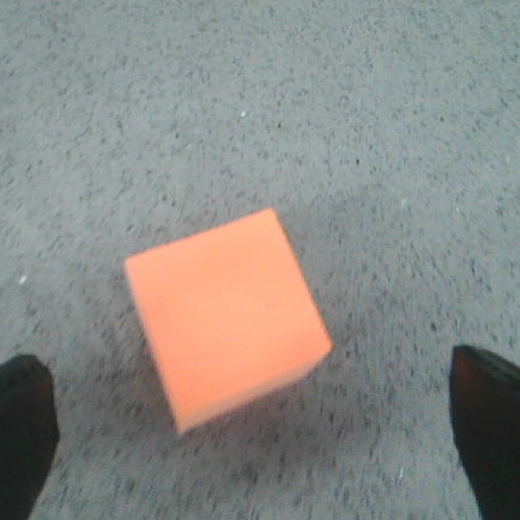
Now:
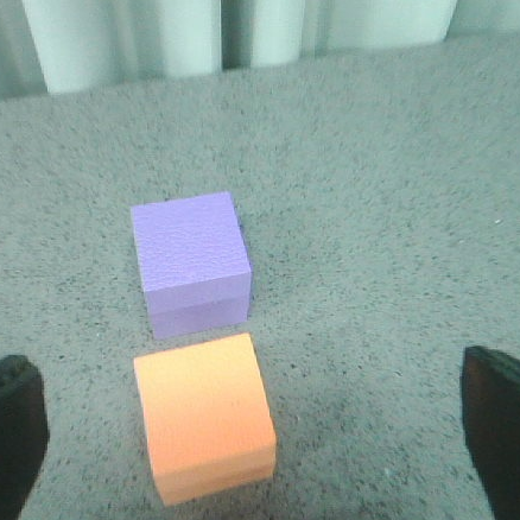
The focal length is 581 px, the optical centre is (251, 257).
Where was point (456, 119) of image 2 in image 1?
out of view
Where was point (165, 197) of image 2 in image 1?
out of view
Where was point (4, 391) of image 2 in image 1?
on the gripper
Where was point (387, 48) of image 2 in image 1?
out of view
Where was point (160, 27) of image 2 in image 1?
out of view
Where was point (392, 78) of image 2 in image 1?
out of view
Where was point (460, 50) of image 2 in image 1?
out of view
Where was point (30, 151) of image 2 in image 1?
out of view
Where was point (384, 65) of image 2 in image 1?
out of view
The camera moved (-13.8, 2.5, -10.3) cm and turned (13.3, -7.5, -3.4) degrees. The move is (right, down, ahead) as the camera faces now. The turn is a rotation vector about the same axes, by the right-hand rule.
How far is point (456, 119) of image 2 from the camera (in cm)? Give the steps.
Same point in image 1: out of view, so can't triangulate
Estimated depth: about 47.8 cm
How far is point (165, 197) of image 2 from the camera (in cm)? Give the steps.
Same point in image 1: out of view, so can't triangulate
Estimated depth: about 42.1 cm
